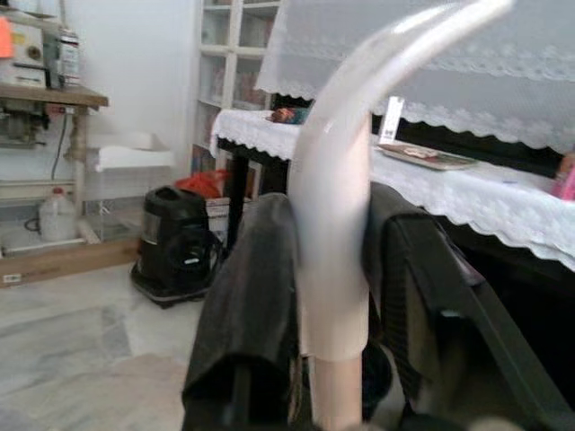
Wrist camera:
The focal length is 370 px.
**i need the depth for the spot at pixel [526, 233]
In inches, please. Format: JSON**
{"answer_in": 30.6}

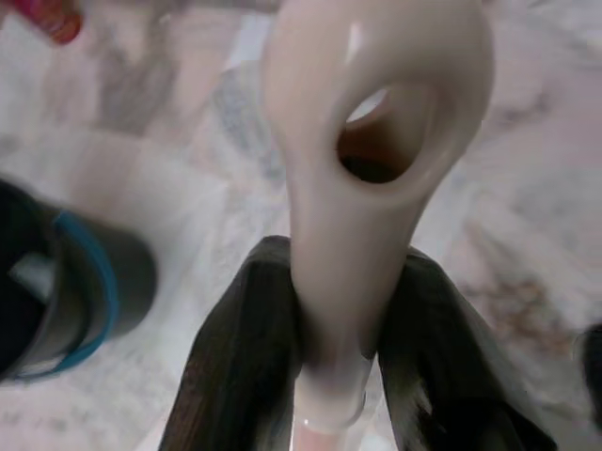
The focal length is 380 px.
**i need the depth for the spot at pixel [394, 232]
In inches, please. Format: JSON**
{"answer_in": 2.4}

